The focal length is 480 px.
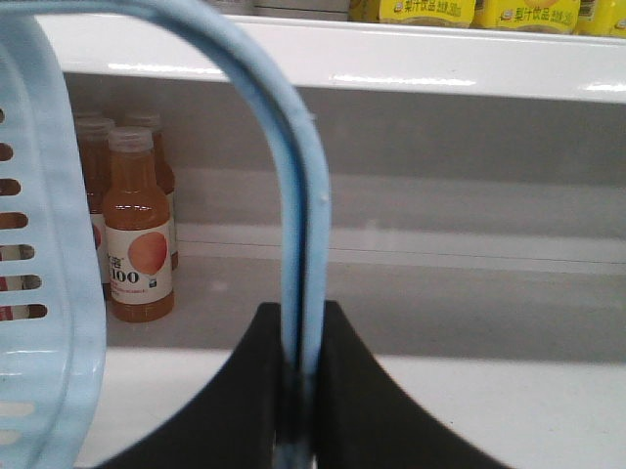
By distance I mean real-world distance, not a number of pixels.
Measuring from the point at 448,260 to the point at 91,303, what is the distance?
1.622 ft

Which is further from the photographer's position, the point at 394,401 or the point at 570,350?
the point at 570,350

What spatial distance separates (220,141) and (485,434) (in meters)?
0.399

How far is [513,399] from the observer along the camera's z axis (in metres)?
0.412

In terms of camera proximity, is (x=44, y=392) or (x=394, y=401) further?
(x=44, y=392)

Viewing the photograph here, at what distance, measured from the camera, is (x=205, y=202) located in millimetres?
603

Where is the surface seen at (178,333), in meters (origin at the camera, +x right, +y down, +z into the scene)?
(-0.118, 0.116, 0.465)

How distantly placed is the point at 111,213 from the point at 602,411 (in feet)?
1.521

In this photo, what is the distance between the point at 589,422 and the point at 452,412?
0.113m

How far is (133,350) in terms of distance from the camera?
44.0cm

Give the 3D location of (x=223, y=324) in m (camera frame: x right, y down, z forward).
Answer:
(-0.078, 0.112, 0.481)

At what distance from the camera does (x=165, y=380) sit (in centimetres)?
40.5

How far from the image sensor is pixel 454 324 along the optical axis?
0.510 meters

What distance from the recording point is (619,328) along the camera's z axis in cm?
52.2

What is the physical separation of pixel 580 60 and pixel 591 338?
0.371 meters

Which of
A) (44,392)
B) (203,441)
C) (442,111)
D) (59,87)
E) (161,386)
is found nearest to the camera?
(203,441)

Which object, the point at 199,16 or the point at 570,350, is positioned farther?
the point at 570,350

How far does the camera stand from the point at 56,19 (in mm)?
216

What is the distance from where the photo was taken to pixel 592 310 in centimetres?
55.3

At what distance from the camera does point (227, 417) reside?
6.7 cm

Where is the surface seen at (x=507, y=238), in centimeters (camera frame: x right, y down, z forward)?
(27.6, 3.5, 64.7)

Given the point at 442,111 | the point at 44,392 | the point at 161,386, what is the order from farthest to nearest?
the point at 442,111, the point at 161,386, the point at 44,392

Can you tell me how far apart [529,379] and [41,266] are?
40.8 centimetres
